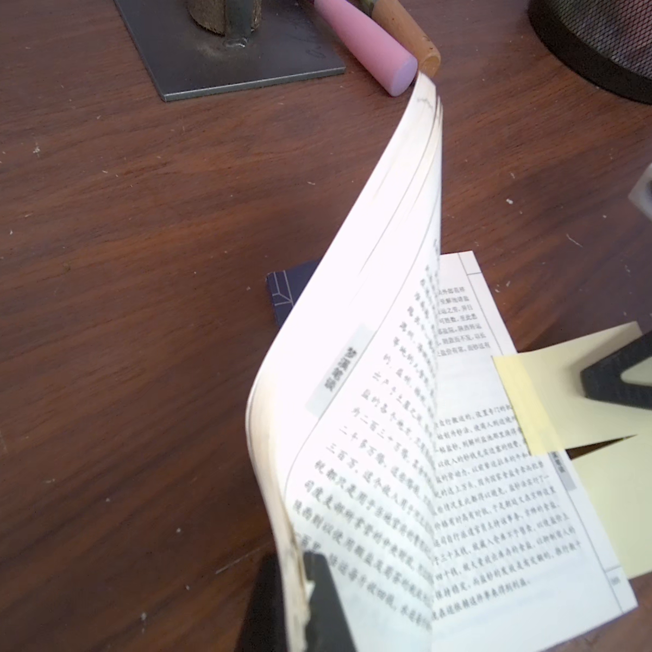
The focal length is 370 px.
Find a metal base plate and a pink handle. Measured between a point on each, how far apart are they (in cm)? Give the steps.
Metal base plate: pixel (190, 62), depth ≈ 25.3 cm
Pink handle: pixel (371, 44), depth ≈ 27.1 cm
Difference in the image plane ≈ 13.2 cm
Depth difference = 27.1 - 25.3 = 1.8 cm
Total distance = √(difference in the image plane² + depth difference²) = √(13.2² + 1.8²) = 13.3 cm
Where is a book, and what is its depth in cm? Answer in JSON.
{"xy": [455, 528], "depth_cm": 16.5}
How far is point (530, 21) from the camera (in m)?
0.361
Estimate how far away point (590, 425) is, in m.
0.196
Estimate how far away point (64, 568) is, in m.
0.138
